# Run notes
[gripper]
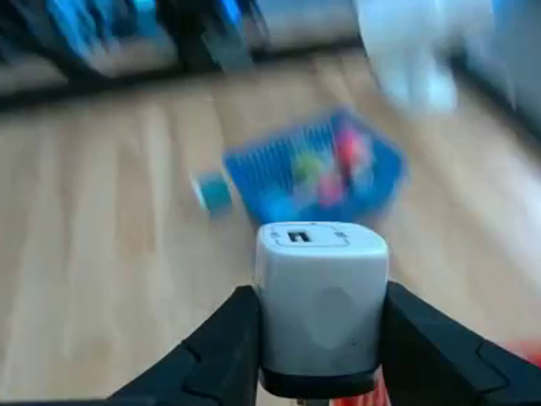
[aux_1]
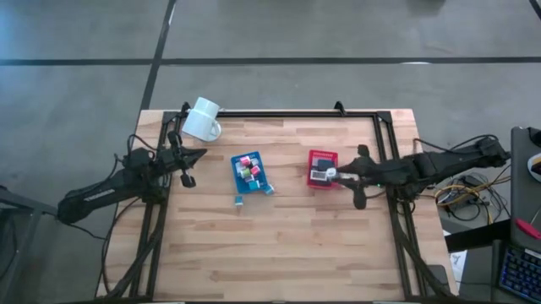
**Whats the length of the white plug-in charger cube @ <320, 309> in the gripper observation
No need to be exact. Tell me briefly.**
Roughly 41 mm at its longest.

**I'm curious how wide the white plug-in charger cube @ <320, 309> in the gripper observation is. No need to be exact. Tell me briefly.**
I'd say 25 mm.

